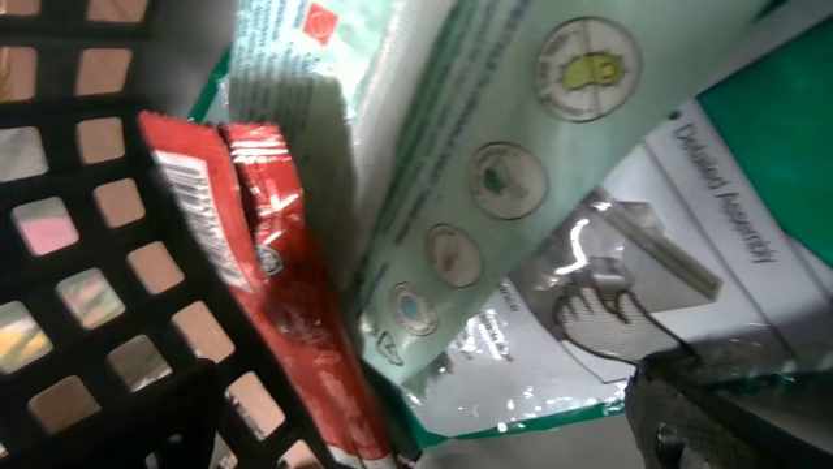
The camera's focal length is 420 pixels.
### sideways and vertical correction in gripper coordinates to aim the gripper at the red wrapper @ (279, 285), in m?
0.029 left and 0.023 up

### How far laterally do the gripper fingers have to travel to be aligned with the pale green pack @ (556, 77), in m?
0.019 right

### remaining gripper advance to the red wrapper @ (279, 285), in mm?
6

